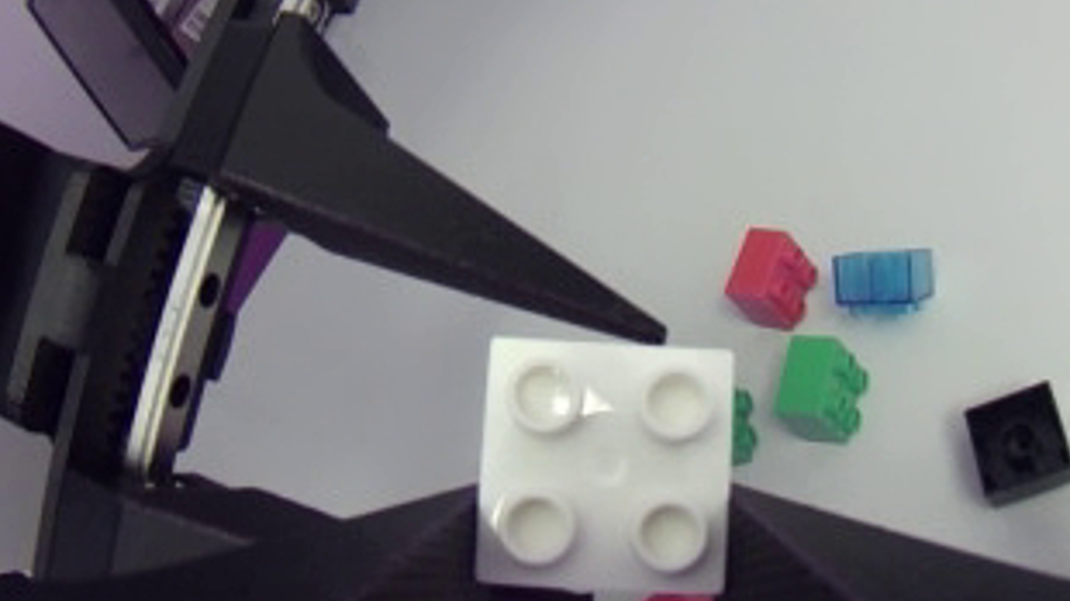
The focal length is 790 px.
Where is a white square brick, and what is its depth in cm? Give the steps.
Pixel: (609, 416)
Edges: (480, 461), (729, 472)
Size in pixels = √((729 - 480)² + (472 - 461)²) = 249 px
True size ≈ 3.1 cm
Depth = focal length · true size / size in pixels = 790 · 3.1 / 249 = 9.8 cm
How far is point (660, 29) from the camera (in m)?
0.49
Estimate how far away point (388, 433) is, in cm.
46.0
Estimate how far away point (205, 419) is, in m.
0.64
